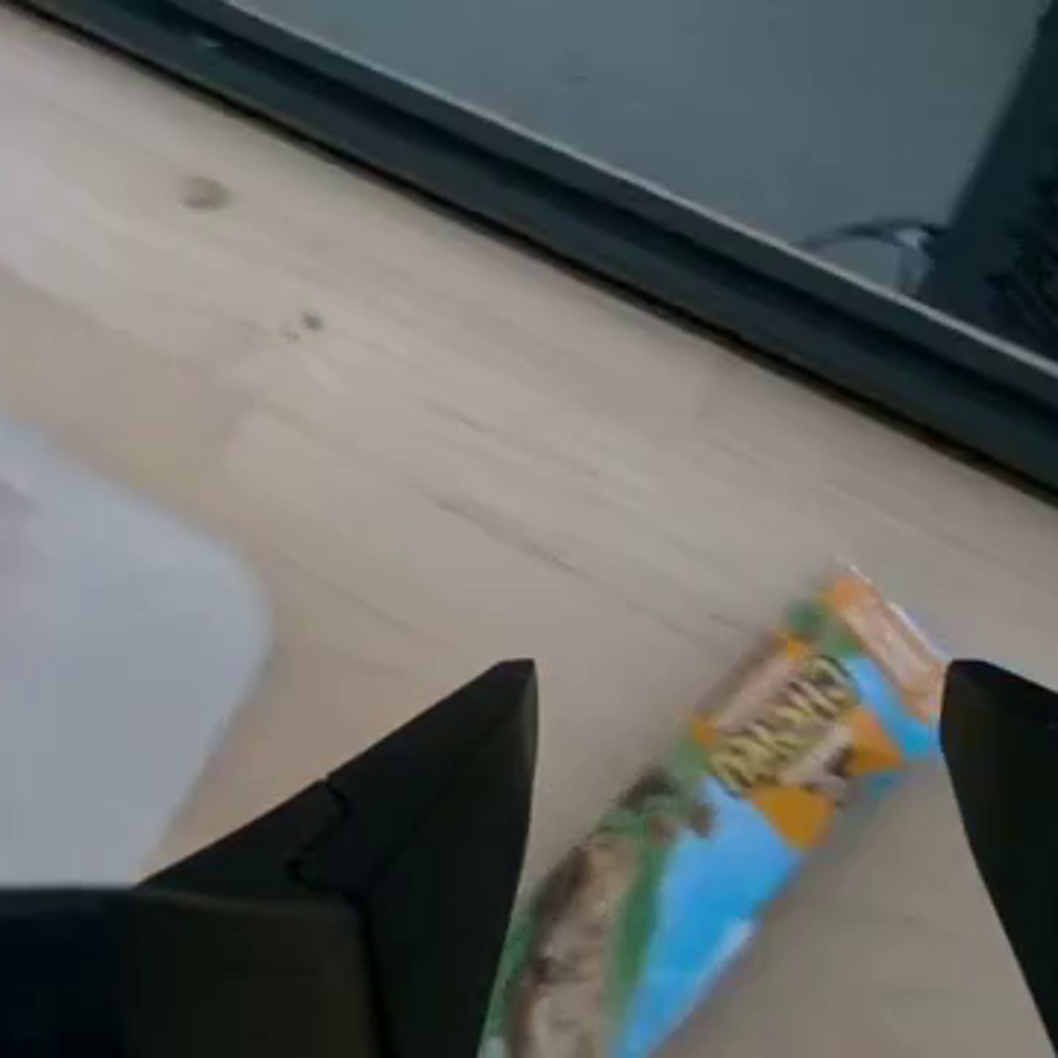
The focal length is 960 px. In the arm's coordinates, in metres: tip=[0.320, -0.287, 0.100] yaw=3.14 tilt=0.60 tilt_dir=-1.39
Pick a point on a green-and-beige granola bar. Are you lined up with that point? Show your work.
Green-and-beige granola bar: pixel (724, 809)
Going straight down, the gripper lands at: (758, 720)
Gap right in the picture: about -0.007 m
Gap up in the picture: about -0.017 m
Picture right, in the arm's axes = (cos(yaw), sin(yaw)) = (cos(3.14), sin(3.14)) = (-1.000, 0.002)
Picture up, in the arm's axes = (-sin(yaw), cos(yaw)) = (-0.002, -1.000)
Move = gap right * picture right + gap up * picture up = -0.007 * (-1.000, 0.002) + (-0.017) * (-0.002, -1.000) = (0.007, 0.017) m
New position = tip + move = (0.320, -0.287) + (0.007, 0.017) = (0.327, -0.270) m
Distance to move = sqrt(0.007^2 + 0.017^2) = 0.018 m
Lined up (within 0.02 m)? 0.018 < 0.02, so yes
